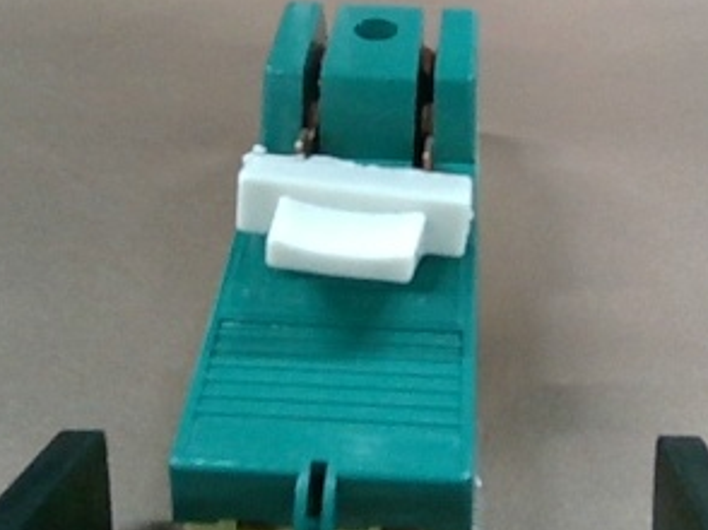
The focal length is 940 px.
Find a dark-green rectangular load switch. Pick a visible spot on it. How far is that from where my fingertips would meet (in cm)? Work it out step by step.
Where the fingertips would meet: at (382, 488), depth ≈ 16.4 cm
Dark-green rectangular load switch: at (343, 319), depth ≈ 15.2 cm
Forward = object depth − fingertip depth = 15.2 − 16.4 = -1.2 cm
Right of the fingertips ≈ -0.6 cm
Down from the fingertips ≈ -3.2 cm
Distance = √(forward² + right² + down²) = √((-1.2)² + (-0.6)² + (-3.2)²) = 3.5 cm
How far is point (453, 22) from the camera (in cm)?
19.3
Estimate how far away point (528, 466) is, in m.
0.164
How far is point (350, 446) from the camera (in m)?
0.134
